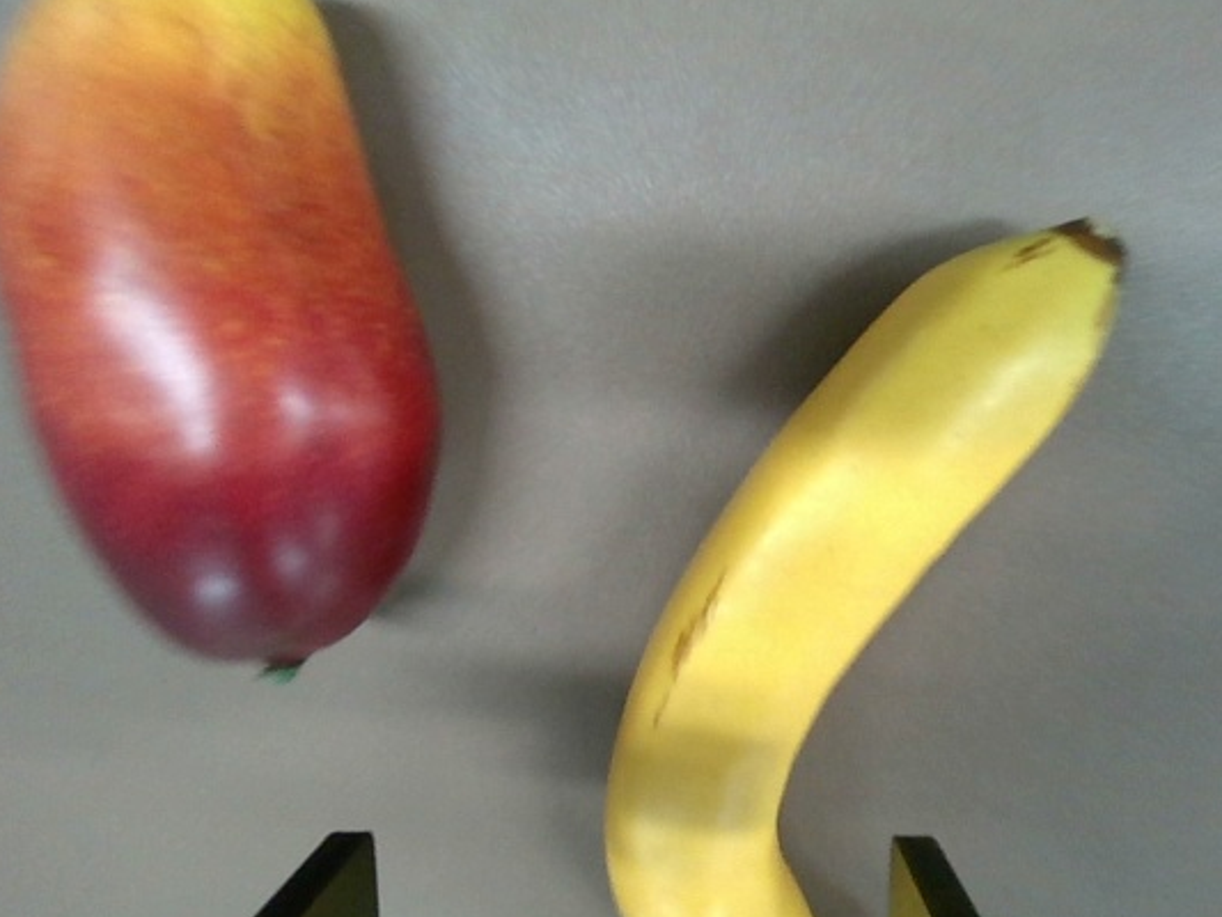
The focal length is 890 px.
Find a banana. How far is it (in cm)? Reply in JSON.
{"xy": [844, 631], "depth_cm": 16.5}
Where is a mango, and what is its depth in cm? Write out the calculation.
Position in the image: (202, 335)
Edges: (21, 366), (397, 264)
Apparent size = sqrt((397 - 21)^2 + (366 - 264)^2) = 390 px
Real size: about 5.9 cm
Depth = focal length * real size / apparent size = 890 * 5.9 / 390 = 13.5 cm
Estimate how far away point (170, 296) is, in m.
0.129
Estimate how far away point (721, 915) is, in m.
0.189
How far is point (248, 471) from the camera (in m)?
0.140
